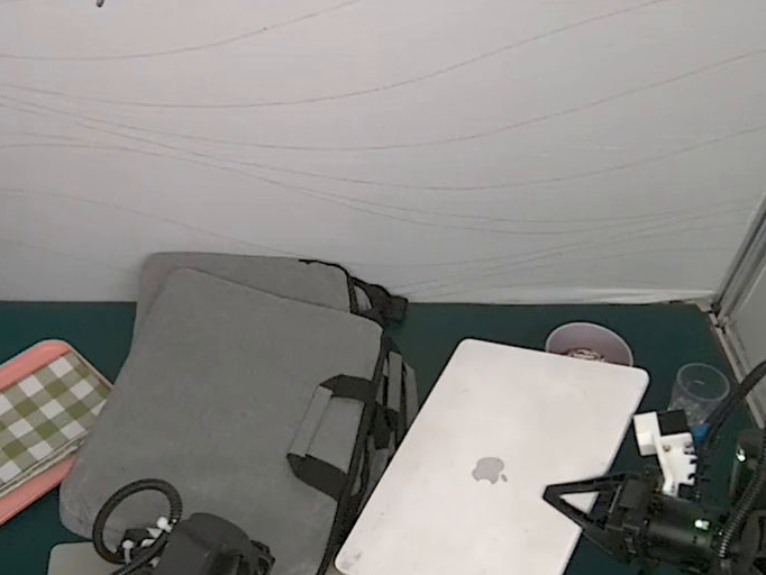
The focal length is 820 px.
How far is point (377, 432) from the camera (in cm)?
101.6
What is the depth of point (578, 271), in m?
1.231
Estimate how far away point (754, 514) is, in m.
0.621
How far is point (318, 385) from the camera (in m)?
1.011
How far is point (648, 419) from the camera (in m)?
0.765
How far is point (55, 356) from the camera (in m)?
1.164
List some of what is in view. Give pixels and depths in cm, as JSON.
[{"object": "grey zippered laptop bag", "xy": [330, 283], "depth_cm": 116.0}, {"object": "grey laptop sleeve bag", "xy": [282, 416], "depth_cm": 98.1}, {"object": "pink bowl with contents", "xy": [599, 341], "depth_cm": 114.3}, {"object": "clear plastic cup", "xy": [692, 389], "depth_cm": 106.8}]
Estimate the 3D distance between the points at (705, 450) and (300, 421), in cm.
43.8
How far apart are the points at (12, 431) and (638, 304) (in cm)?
93.1
